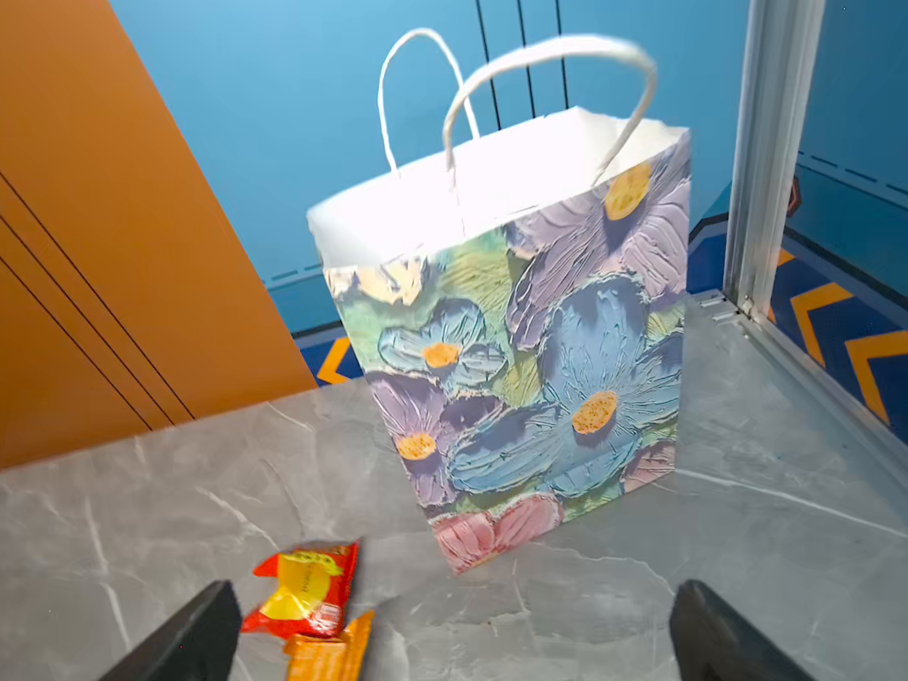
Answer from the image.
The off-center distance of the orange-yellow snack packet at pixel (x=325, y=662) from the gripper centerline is 0.093 m to the left.
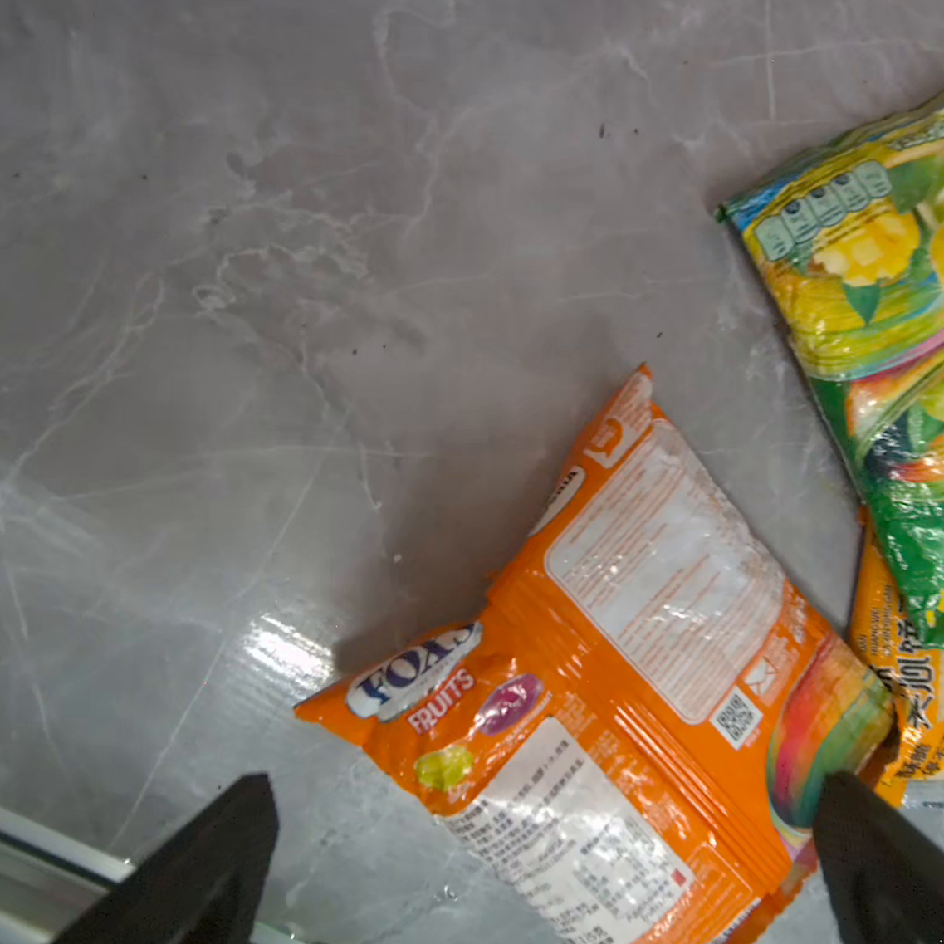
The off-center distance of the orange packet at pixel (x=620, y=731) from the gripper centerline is 0.020 m to the right.
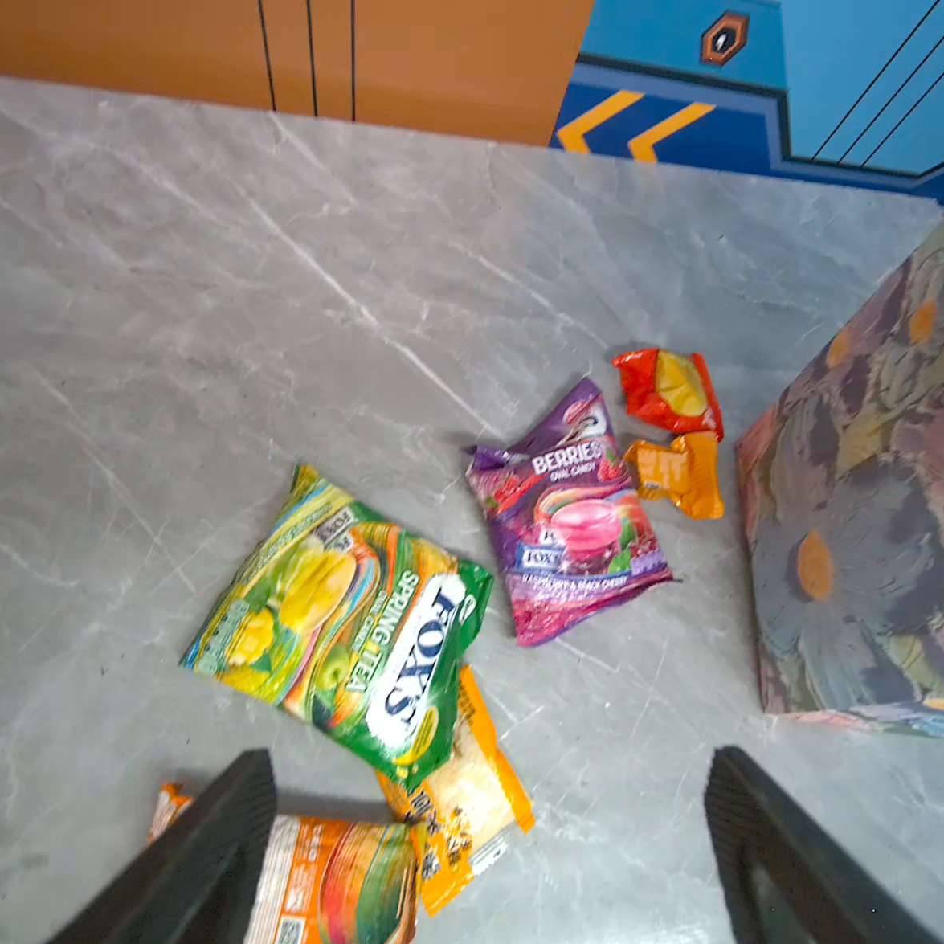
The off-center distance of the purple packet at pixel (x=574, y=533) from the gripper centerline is 0.058 m to the right.
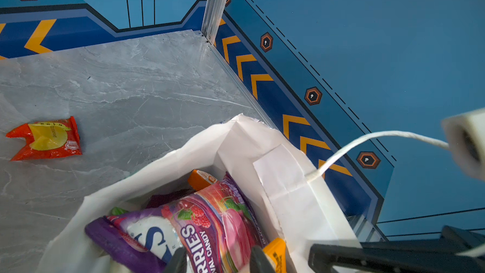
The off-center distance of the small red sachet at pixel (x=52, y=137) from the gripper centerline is 0.286 m to the left.
